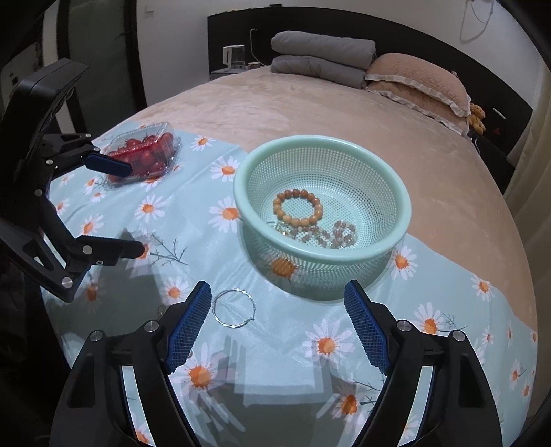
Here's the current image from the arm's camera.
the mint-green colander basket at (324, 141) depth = 11.4 inches
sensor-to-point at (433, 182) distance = 14.9 inches
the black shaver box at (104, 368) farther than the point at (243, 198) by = black shaver box not found
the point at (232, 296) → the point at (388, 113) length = 34.8 inches
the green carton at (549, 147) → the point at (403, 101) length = no green carton in view
